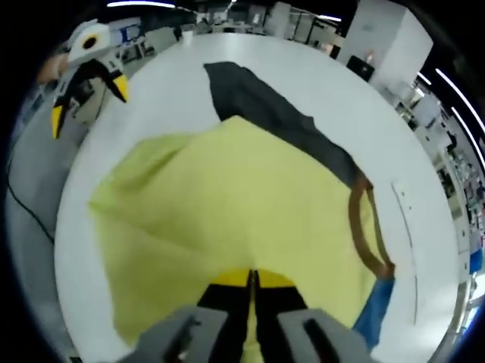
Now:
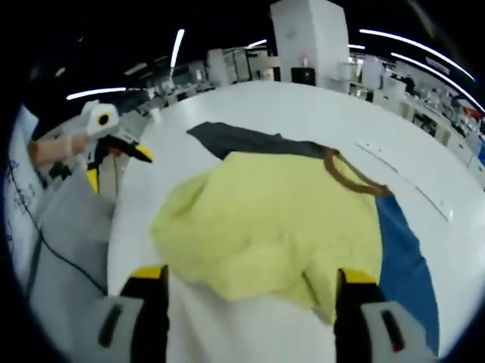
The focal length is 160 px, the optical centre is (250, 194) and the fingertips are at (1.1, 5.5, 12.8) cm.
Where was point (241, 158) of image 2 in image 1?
[245, 129]
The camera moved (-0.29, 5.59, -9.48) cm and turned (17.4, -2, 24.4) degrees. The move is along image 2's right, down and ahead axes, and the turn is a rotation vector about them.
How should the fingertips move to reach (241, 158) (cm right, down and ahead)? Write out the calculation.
In image 1: (245, 129)
Lens distortion: small
Without the rotation = (245, 129) rotated by (-17.4, 2, -24.4) degrees = (236, 186)
Shift in y = 186 - 158 = 28 px
Pixels from centre = 186 - 194 = -8 px
Depth = (focal length * move down - pixels from centre * move ahead) / shift = (160 * 5.59 - (-8) * (-9.48)) / 28 = (894.4 - 75.84) / 28 = 818.56 / 28 = 29.2 cm
Right of the camera = (x - centre x) * depth / focal length = (241 - 250) * 29.2 / 160 = -1.6 cm
Down from the camera = (y - centre y) * depth / focal length = (158 - 194) * 29.2 / 160 = -6.6 cm
Offset = (right, down, depth) - fingertips = (-1.6, -6.6, 29.2) - (1.1, 5.5, 12.8) = (-2.7, -12.1, 16.4) cm
Between the fingers? no
